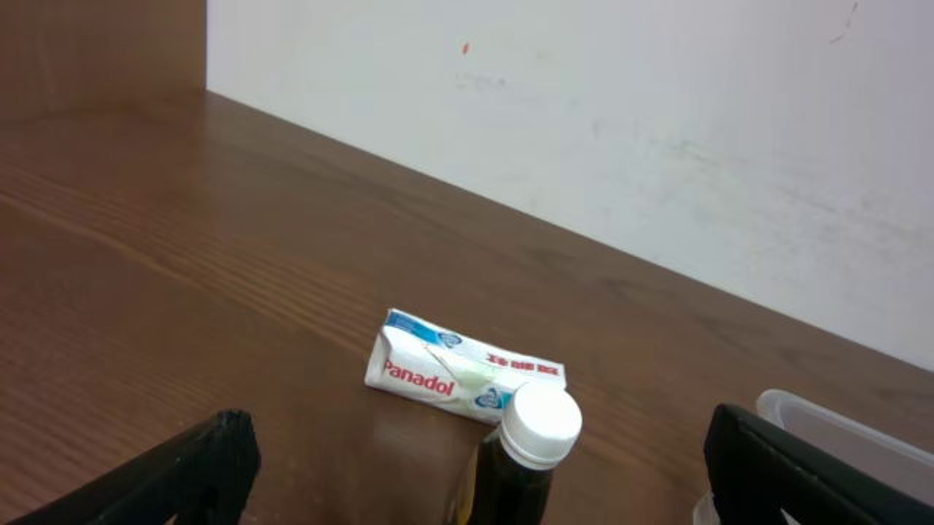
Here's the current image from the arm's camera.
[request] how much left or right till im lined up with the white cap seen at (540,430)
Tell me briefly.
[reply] Maybe 2.7 cm to the right.
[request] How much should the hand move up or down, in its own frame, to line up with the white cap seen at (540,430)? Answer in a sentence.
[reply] Move 6.5 cm down.
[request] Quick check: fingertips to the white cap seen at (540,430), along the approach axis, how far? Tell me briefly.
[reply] The white cap seen at (540,430): 6.4 cm.
